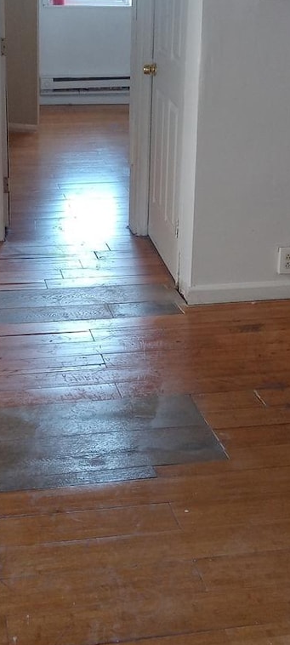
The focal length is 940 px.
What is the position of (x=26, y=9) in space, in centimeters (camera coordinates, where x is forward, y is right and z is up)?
(742, -96, 253)

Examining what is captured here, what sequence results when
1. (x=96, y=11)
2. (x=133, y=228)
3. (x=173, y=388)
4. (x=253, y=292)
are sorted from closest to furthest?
(x=173, y=388), (x=253, y=292), (x=133, y=228), (x=96, y=11)

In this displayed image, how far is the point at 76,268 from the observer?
14.9 feet

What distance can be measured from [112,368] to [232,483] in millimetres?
836

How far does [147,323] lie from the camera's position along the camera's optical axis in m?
3.94

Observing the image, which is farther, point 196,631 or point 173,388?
point 173,388

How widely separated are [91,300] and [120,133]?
386cm

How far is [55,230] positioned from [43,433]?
7.38ft

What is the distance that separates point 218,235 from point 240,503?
1.61 m

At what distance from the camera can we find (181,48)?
13.5 ft

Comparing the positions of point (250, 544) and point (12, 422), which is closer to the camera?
point (250, 544)

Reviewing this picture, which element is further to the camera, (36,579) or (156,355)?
(156,355)

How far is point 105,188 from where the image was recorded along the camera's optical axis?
19.7 ft

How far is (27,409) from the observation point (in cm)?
321

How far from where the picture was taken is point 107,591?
2.38 metres

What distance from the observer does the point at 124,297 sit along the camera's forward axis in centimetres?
421

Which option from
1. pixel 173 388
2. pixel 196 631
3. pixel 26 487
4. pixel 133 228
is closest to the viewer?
pixel 196 631

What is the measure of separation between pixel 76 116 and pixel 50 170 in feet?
7.19

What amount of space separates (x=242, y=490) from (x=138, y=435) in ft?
1.41

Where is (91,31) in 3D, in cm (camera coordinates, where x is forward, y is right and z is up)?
(891, -52, 282)

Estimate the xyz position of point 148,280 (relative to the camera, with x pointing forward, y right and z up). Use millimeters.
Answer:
(4430, 16, 200)

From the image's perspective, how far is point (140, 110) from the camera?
15.9 ft

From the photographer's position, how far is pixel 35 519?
8.67ft
